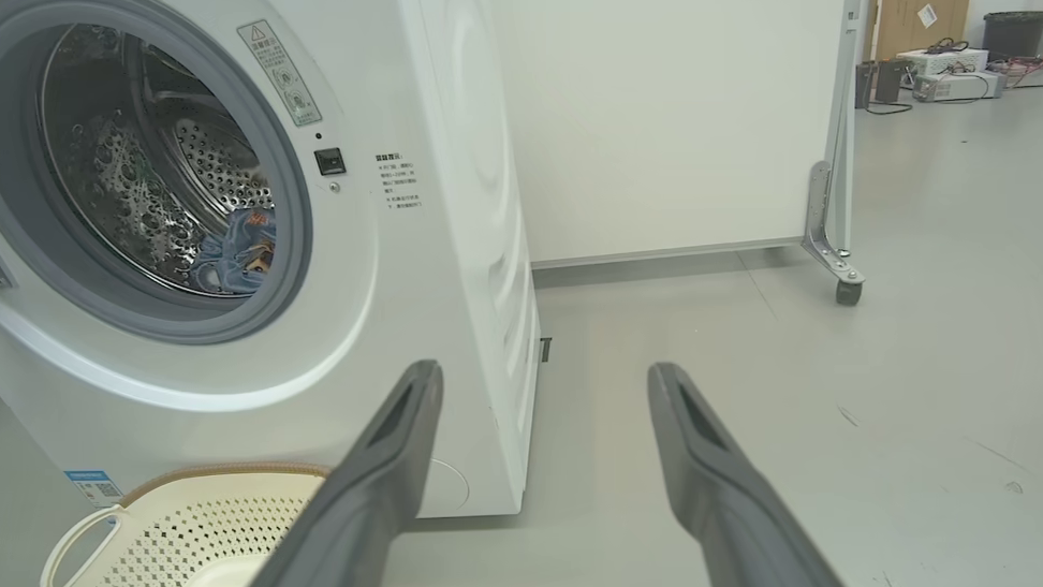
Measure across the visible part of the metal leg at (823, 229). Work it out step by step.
True size ≈ 23.4 cm
Edge pixels: (810, 184), (846, 303)
Size in the image = √((846 − 810)² + (303 − 184)²) = 124 px
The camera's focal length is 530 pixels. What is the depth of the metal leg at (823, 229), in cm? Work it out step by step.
Depth = focal length × true size ÷ size in the image = 530 × 23.4 ÷ 124 = 100.0 cm
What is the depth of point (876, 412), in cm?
71.1
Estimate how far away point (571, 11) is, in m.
0.84
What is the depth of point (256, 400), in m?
0.54
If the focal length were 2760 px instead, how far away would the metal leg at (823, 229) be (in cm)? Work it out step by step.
Depth = focal length × true size ÷ size in the image = 2760 × 23.4 ÷ 124 = 520.8 cm
